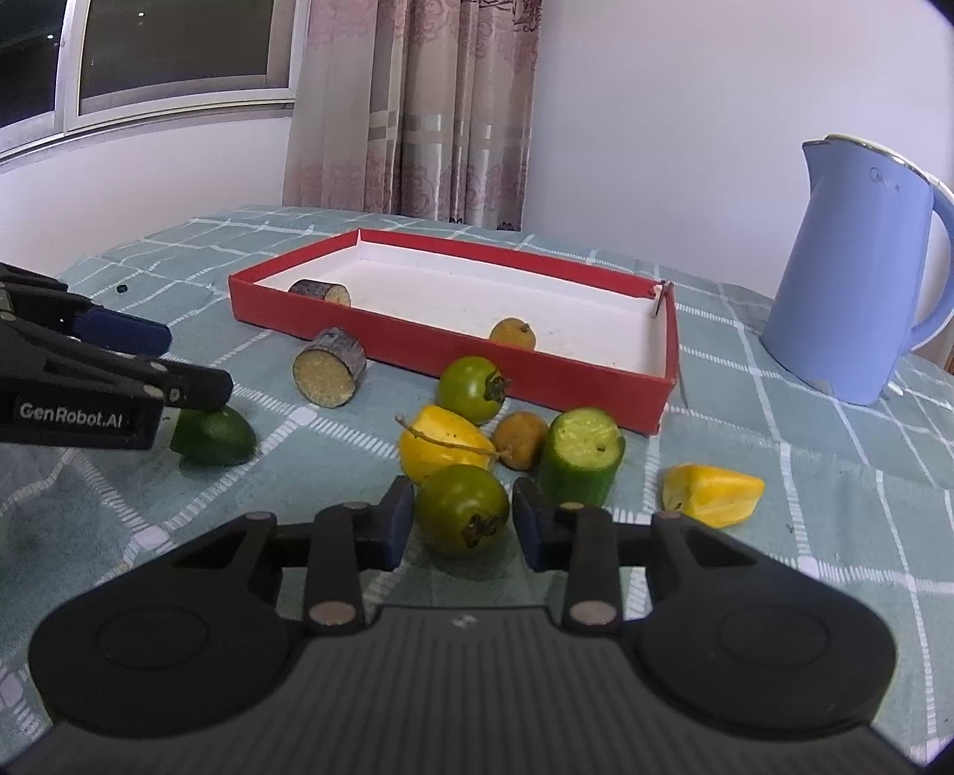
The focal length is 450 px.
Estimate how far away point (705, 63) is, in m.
0.803
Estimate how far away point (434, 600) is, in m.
0.142
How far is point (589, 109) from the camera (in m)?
1.060
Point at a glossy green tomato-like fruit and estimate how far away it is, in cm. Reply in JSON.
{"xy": [462, 514], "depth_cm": 14.4}
